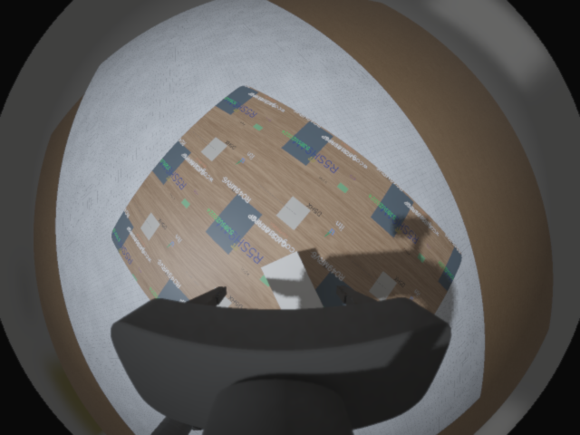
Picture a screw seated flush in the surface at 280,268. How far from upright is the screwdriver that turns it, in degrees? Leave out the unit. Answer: 0
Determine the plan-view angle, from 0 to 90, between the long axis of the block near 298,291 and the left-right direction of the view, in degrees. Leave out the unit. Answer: 65
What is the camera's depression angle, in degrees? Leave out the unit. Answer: 79
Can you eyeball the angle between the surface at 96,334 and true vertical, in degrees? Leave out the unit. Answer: 90
